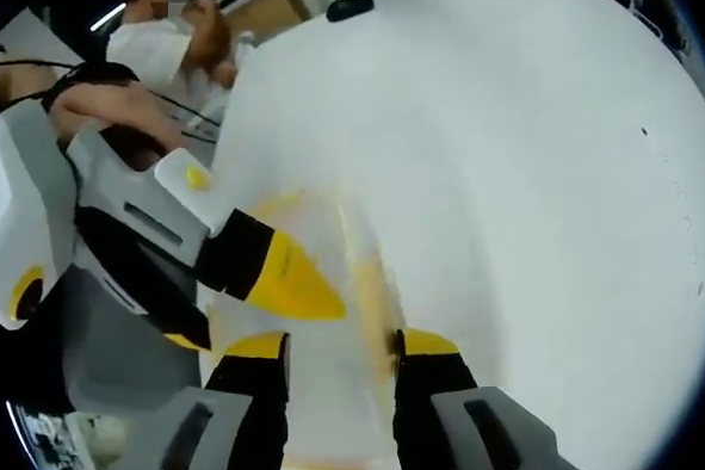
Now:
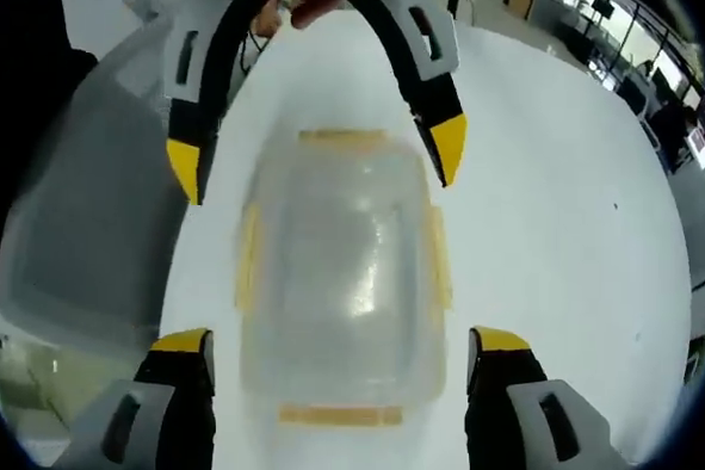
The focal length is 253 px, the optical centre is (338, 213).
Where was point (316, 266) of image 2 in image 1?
[305, 320]
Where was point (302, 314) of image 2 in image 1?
[302, 365]
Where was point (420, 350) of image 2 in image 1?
hidden
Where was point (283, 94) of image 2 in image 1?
[251, 147]
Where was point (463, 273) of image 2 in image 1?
[459, 298]
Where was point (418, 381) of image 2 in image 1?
hidden
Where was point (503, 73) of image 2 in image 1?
[472, 21]
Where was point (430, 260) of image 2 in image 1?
[416, 292]
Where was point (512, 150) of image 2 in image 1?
[502, 115]
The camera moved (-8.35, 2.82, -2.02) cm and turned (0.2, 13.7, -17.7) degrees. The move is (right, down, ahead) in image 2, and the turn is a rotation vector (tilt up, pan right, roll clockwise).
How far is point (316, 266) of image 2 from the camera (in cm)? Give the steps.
Same point in image 1: (305, 320)
Lens distortion: too large to triangulate
Estimated depth ≈ 20.8 cm
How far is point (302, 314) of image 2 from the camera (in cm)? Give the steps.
Same point in image 1: (302, 365)
Lens distortion: too large to triangulate
Estimated depth ≈ 19.1 cm
